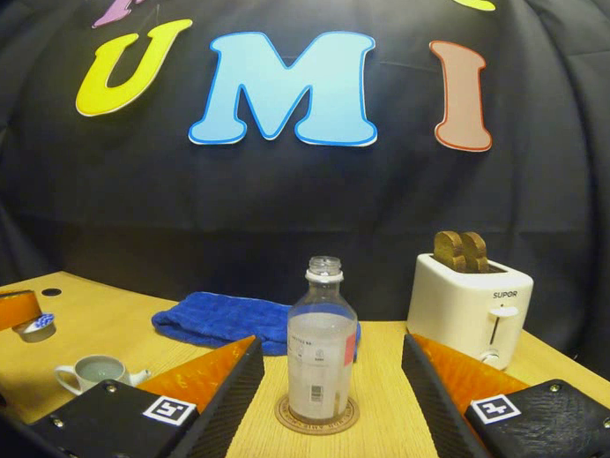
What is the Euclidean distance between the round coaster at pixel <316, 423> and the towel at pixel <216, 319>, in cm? About 24 cm.
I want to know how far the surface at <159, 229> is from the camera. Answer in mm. About 516 mm.
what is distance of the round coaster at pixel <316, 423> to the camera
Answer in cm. About 22 cm.
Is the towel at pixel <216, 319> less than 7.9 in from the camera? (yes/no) No.
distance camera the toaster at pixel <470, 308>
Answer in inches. About 11 in.
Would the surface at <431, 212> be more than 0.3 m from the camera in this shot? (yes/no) Yes.
